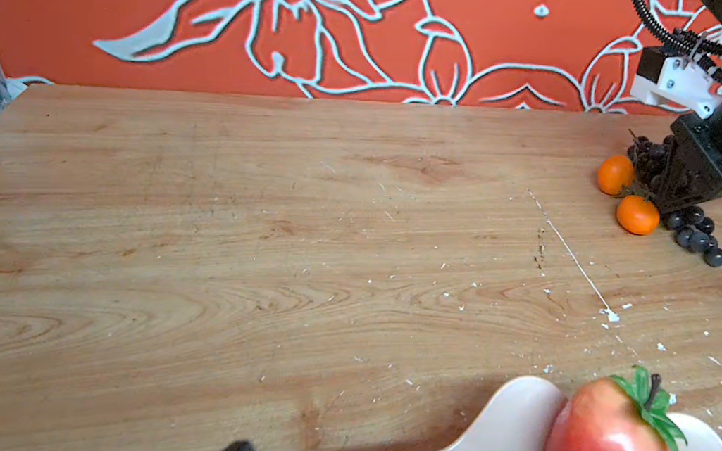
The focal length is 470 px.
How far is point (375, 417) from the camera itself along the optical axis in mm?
322

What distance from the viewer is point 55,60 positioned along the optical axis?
0.631 metres

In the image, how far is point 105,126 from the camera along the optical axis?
0.582 metres

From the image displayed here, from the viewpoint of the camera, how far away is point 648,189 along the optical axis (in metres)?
0.486

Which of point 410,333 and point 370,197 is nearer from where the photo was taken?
point 410,333

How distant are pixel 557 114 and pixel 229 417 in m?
0.535

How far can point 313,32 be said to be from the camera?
0.597m

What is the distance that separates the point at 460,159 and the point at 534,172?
89mm

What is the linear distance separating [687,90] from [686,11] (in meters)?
0.299

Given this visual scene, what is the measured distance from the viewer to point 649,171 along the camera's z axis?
0.473 metres

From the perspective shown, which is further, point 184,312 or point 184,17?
point 184,17

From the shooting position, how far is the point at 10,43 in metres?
0.622

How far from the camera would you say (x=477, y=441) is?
0.251m

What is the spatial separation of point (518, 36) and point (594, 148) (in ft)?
0.567

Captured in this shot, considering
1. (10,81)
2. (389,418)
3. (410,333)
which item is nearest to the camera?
(389,418)

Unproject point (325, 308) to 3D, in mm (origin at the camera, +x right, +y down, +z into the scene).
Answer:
(-21, 58, 389)

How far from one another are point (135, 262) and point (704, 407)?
17.58 inches

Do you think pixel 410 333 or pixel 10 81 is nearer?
pixel 410 333

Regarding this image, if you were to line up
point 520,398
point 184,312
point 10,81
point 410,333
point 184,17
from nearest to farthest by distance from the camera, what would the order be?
point 520,398, point 410,333, point 184,312, point 184,17, point 10,81

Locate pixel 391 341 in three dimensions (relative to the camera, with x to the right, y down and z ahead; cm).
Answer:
(2.7, 8.0, 36.3)

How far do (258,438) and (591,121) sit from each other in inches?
21.90

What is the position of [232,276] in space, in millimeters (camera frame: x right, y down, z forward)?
(-93, 36, 417)

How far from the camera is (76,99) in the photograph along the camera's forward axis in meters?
0.622
